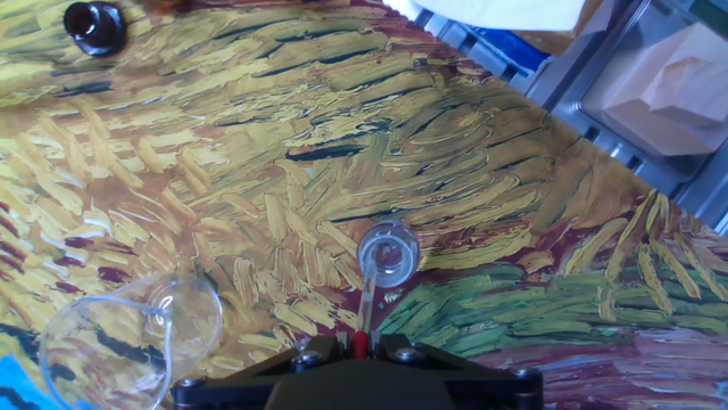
Prompt: What distance is the surface at (675,180) from the camera at in centimetres? Round it. Number only.
Response: 40

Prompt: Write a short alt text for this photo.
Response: Gripper above clear containers on a painterly-patterned surface

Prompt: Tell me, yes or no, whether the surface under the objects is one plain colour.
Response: No, it's multicoloured

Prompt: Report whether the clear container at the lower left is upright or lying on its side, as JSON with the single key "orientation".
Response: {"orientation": "upright"}

